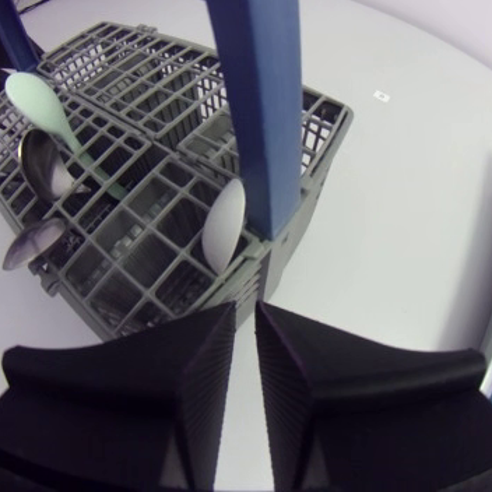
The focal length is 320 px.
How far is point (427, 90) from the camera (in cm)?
33.6
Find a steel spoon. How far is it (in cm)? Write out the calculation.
Pixel: (222, 220)
Opposite edges: (209, 264), (241, 179)
Size in pixels = √((241 − 209)² + (264 − 179)²) = 91 px
Physical size ≈ 2.8 cm
Distance = focal length × physical size ÷ size in pixels = 320 × 2.8 ÷ 91 = 9.8 cm
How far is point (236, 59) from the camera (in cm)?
6.1
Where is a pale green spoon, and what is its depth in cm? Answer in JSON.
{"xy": [41, 104], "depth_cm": 10.8}
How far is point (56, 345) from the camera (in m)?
0.205
